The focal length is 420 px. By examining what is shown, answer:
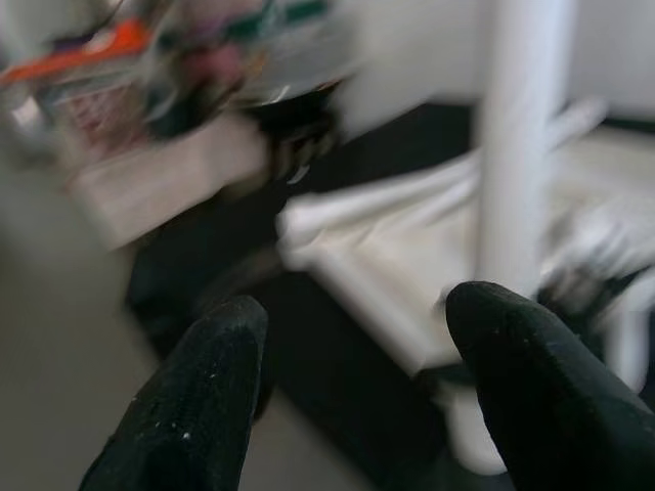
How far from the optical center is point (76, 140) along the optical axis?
1029 mm

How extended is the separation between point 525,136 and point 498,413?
0.174 metres

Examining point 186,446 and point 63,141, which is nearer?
point 186,446

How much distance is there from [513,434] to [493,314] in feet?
0.071

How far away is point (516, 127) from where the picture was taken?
213 mm

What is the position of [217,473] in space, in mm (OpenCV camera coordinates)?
(-18, 36, 65)

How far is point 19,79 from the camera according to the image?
95.1 cm

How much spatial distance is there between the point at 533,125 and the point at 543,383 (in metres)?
0.180

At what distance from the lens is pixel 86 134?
3.393ft

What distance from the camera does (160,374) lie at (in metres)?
0.070

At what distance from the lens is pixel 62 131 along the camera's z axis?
3.311 feet

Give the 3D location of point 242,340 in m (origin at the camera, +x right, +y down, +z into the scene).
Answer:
(-0.018, 0.019, 0.083)

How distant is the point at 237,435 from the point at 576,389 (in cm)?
5.7

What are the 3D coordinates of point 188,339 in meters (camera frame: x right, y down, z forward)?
(-0.027, 0.018, 0.079)

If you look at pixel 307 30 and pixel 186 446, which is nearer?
pixel 186 446

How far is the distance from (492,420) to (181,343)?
0.204 feet

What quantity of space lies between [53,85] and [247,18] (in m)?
0.487

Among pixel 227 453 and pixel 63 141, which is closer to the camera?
pixel 227 453

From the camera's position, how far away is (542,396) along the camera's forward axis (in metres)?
0.067

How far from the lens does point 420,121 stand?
853 mm

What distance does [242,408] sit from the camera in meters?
0.079
